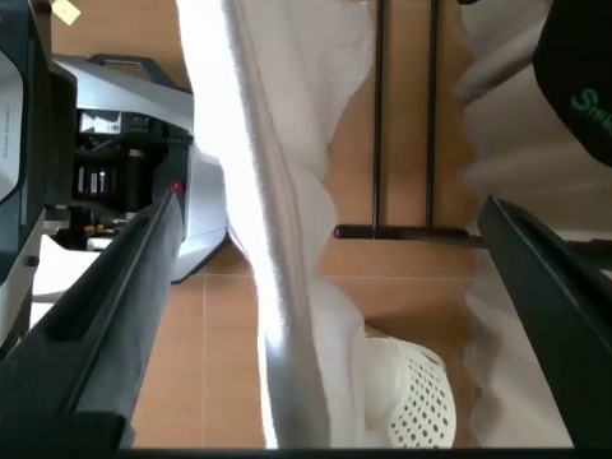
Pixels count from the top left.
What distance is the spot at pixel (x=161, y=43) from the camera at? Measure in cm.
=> Looks like 113.1 cm.
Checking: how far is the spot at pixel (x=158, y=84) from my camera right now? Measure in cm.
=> About 94.1 cm from the camera.
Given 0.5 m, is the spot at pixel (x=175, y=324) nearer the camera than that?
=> Nope.
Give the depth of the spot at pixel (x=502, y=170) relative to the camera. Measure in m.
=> Depth: 1.148 m.
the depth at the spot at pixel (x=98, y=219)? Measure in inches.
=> That's 39.3 in.
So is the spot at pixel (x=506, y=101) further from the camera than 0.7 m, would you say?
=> Yep.
